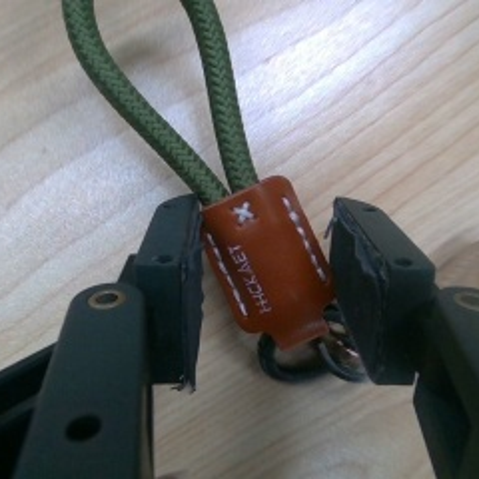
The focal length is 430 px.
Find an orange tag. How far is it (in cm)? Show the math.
Pixel: (262, 244)
Edge pixels: (237, 194), (304, 342)
Apparent size = √((304 − 237)² + (342 − 194)²) = 162 px
Real size ≈ 3.8 cm
Distance = focal length × real size ÷ apparent size = 430 × 3.8 ÷ 162 = 10.1 cm
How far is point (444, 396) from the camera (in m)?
0.073
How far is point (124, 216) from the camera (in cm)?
12.1
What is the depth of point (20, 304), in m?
0.117
